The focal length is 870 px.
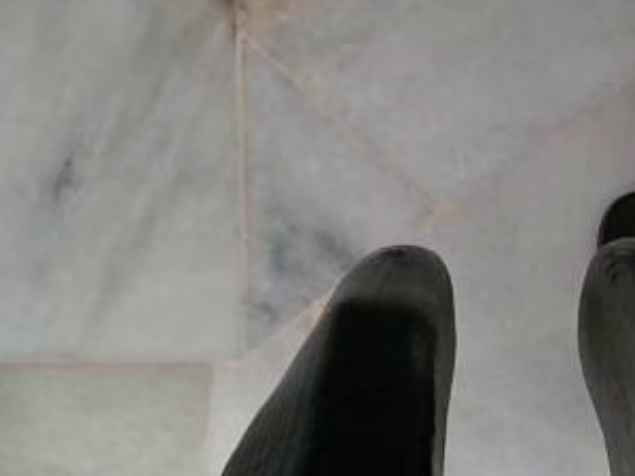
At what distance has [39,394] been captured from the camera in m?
0.770

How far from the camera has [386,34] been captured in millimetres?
682

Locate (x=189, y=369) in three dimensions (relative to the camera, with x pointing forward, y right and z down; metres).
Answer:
(0.727, -0.101, 0.107)

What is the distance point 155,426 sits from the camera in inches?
29.01

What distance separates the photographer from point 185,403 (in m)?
0.728

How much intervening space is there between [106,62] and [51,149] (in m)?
0.088

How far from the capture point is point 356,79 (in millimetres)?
688

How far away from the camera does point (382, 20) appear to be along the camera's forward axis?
2.242ft

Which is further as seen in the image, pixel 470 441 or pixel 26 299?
pixel 26 299

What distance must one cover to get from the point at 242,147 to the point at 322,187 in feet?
0.251

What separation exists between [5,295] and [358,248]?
0.314 m

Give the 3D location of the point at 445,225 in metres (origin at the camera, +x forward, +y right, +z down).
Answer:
(0.662, 0.100, -0.010)

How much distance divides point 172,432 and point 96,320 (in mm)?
114

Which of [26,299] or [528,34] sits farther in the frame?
[26,299]

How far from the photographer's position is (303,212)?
0.698 metres

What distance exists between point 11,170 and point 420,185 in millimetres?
358

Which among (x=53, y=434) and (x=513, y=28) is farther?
(x=53, y=434)

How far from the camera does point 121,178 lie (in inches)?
29.51

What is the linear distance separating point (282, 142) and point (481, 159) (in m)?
0.163

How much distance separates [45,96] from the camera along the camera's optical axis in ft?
2.541

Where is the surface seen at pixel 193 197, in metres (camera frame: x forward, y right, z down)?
(0.728, -0.099, -0.033)
